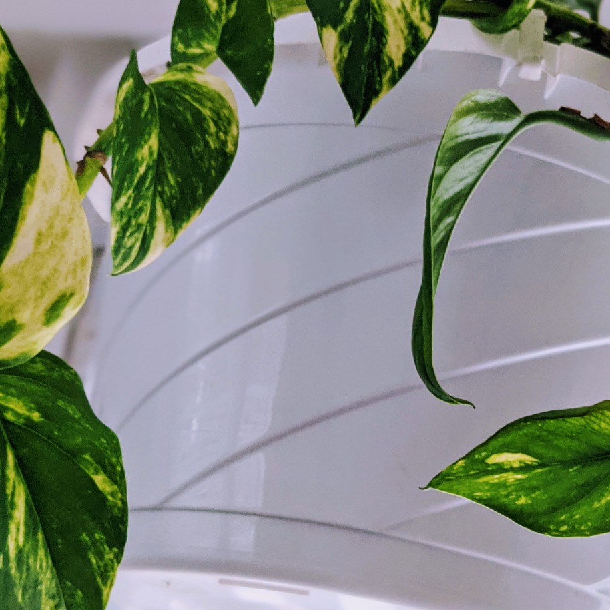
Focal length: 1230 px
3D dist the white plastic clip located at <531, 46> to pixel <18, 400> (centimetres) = 16.1
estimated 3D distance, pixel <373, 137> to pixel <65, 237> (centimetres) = 12.0
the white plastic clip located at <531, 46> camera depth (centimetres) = 31.9
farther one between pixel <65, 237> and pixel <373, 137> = pixel <373, 137>
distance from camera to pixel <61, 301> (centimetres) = 22.6
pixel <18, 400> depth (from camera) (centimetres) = 26.5
